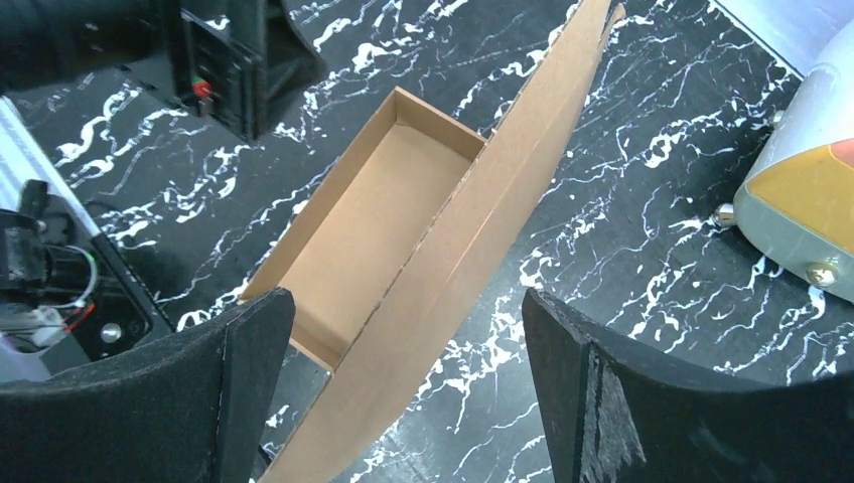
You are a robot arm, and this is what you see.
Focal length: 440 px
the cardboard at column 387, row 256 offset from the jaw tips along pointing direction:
8.2 in
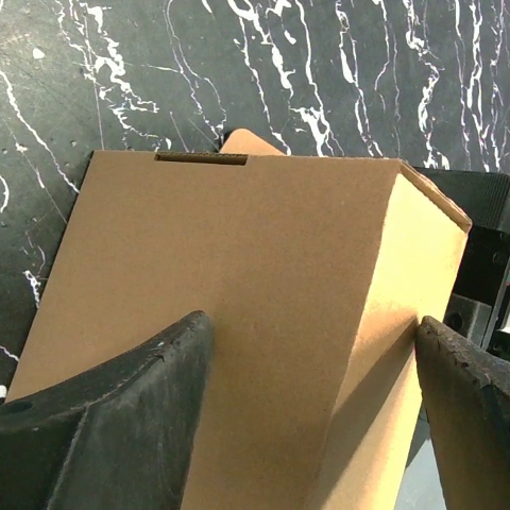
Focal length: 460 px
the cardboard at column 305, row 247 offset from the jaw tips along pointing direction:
0.3 in
